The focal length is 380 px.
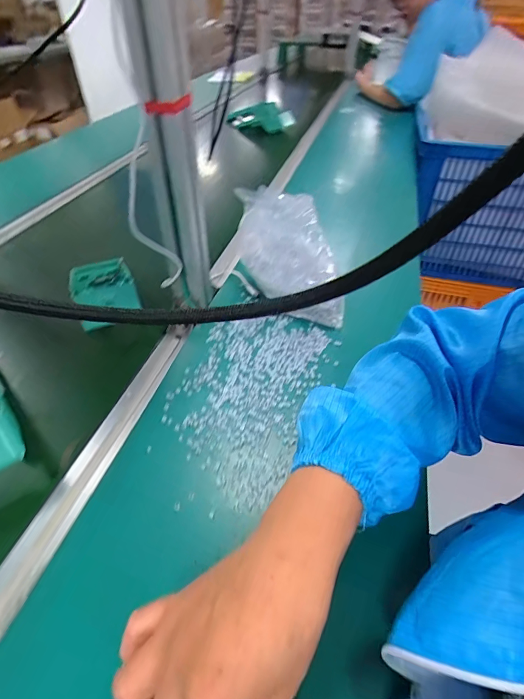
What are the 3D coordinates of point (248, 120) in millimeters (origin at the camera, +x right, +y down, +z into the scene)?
(-49, -815, 1361)

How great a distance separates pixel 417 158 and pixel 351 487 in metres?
1.065

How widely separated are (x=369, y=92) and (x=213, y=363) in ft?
5.270

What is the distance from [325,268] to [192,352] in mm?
207

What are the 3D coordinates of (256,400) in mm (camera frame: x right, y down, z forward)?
(-6, 58, 434)

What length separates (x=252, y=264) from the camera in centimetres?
56.2

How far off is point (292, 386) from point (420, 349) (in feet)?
0.619

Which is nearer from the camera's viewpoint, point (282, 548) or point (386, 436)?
point (282, 548)

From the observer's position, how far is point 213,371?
464mm

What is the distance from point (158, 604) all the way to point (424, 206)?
3.861ft

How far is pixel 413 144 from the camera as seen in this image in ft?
3.411

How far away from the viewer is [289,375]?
46.1 cm

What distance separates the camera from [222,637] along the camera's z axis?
0.183 m

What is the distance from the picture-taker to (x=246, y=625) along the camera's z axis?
0.184 meters

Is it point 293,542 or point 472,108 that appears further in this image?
point 472,108

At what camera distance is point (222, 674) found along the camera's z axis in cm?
17.4

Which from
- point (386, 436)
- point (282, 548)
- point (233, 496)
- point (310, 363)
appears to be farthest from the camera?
point (310, 363)

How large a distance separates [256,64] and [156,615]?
2547mm

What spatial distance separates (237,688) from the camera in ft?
0.562

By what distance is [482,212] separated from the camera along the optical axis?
1.059 meters

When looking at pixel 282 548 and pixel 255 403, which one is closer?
pixel 282 548

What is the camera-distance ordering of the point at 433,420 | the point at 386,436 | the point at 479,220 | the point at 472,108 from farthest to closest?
the point at 479,220 → the point at 472,108 → the point at 433,420 → the point at 386,436

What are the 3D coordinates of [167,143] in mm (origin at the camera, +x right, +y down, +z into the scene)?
(-96, -208, 387)
